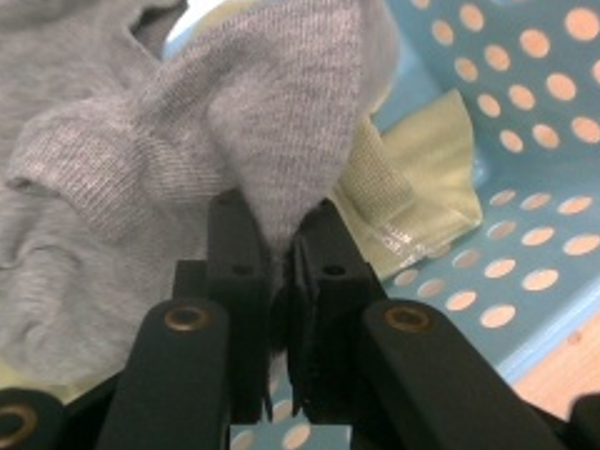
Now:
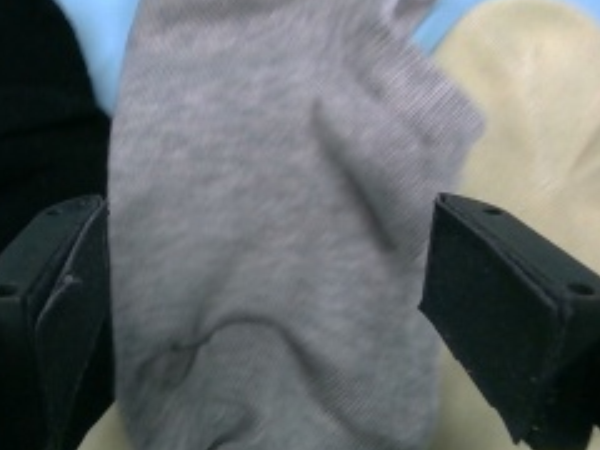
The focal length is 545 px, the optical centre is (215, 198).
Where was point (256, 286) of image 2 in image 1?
[54, 224]
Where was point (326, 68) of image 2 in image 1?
[94, 67]
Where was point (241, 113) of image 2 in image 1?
[34, 103]
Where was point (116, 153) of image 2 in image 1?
out of view
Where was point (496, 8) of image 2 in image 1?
[231, 8]
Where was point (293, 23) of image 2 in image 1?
[76, 30]
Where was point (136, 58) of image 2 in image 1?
out of view
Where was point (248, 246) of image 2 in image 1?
[50, 197]
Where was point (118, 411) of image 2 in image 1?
out of view
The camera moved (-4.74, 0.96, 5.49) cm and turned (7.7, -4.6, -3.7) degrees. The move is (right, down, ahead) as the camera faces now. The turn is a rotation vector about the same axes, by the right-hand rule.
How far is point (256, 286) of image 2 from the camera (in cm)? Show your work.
In image 1: (54, 224)
Lens distortion: small
With the camera's turn undone = (54, 224) rotated by (-7.7, 4.6, 3.7) degrees = (95, 288)
Shift in x = 95 - 256 = -161 px
Pixels from centre = 95 - 215 = -120 px
Depth = (focal length * move right - pixels from centre * move ahead) / shift = (545 * (-4.74) - (-120) * 5.49) / (-161) = (-2583.3 - (-658.8)) / (-161) = -1924.5 / (-161) = 12.0 cm
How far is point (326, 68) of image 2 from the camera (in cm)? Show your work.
In image 1: (94, 67)
Lens distortion: small
With the camera's turn undone = (94, 67) rotated by (-7.7, 4.6, 3.7) degrees = (148, 138)
Shift in x = 148 - 326 = -178 px
Pixels from centre = 148 - 215 = -67 px
Depth = (focal length * move right - pixels from centre * move ahead) / shift = (545 * (-4.74) - (-67) * 5.49) / (-178) = (-2583.3 - (-367.83)) / (-178) = -2215.47 / (-178) = 12.4 cm
